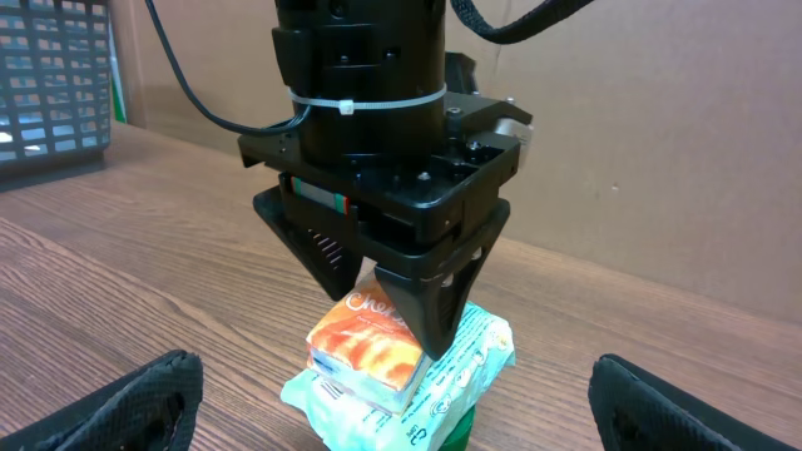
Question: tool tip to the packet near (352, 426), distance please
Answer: Around 11 centimetres.

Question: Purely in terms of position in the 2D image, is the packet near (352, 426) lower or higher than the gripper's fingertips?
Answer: Lower.

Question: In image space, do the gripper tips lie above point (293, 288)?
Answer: No.

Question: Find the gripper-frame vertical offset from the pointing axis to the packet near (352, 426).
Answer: Down 9 centimetres.

